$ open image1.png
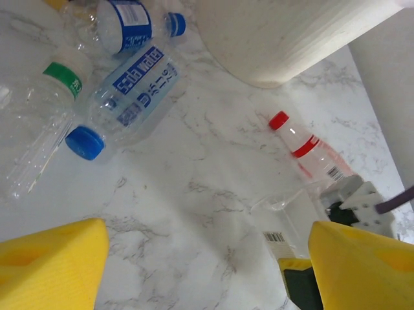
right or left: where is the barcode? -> right
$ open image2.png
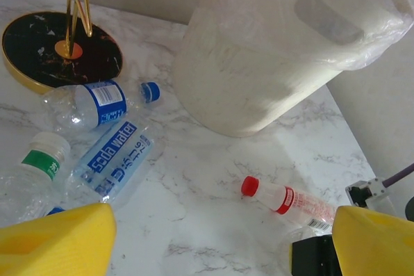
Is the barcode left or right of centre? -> left
